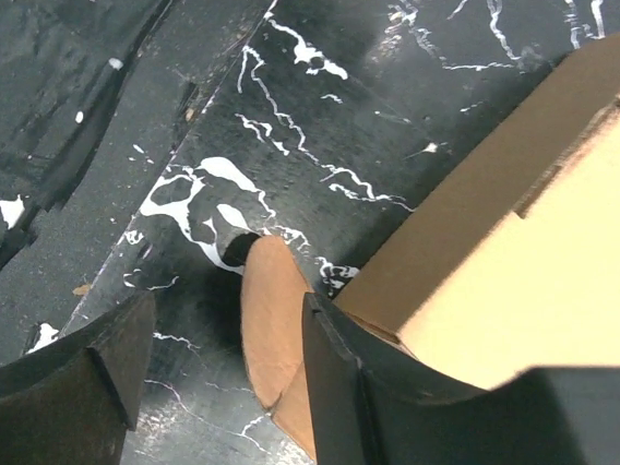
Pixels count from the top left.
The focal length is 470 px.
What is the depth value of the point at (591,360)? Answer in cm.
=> 18.4
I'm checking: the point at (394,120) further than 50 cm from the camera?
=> nope
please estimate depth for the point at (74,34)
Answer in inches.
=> 7.2
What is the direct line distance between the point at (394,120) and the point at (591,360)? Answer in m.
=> 0.125
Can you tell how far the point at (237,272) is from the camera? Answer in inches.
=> 8.1
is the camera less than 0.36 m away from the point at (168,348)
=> yep
